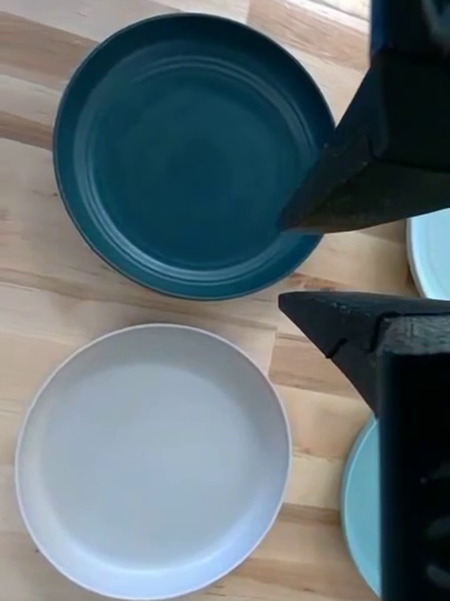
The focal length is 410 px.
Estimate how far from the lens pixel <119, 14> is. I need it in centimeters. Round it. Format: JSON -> {"answer_cm": 30}
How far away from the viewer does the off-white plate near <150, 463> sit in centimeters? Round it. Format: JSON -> {"answer_cm": 29}
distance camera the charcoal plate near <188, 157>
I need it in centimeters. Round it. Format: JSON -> {"answer_cm": 30}
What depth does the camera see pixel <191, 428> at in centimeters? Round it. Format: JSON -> {"answer_cm": 30}
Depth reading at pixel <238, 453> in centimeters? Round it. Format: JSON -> {"answer_cm": 30}
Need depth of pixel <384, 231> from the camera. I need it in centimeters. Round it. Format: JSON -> {"answer_cm": 33}
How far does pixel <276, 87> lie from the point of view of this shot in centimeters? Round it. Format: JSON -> {"answer_cm": 30}
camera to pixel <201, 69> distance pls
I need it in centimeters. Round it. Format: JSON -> {"answer_cm": 30}
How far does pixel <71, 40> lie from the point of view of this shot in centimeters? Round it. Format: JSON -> {"answer_cm": 29}
